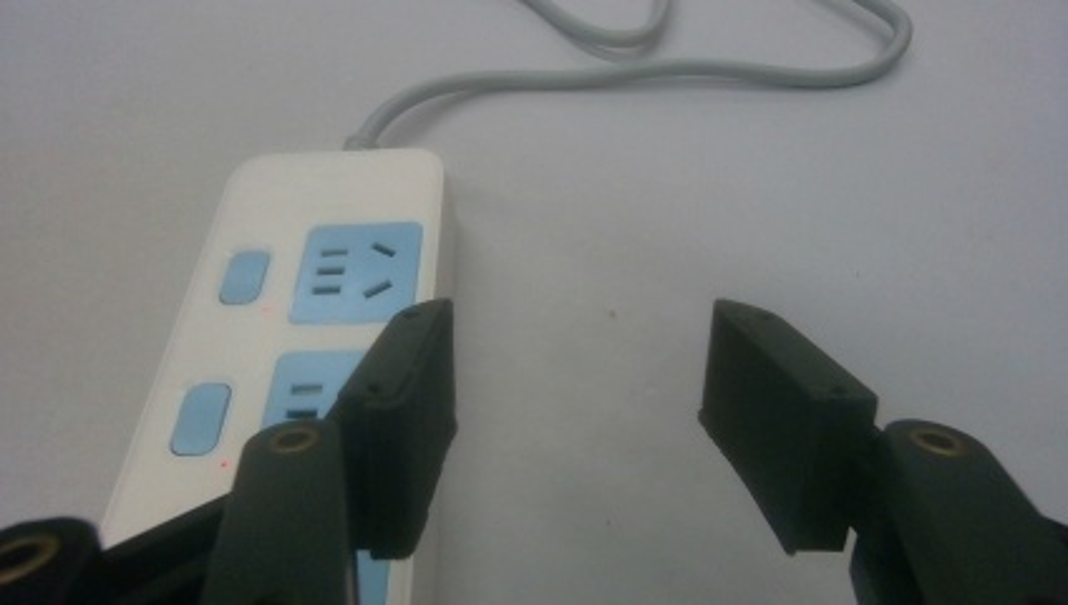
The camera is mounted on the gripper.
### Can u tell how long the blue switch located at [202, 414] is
Around 0.02 m long.

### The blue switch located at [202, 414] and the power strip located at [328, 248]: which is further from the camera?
The power strip, by depth.

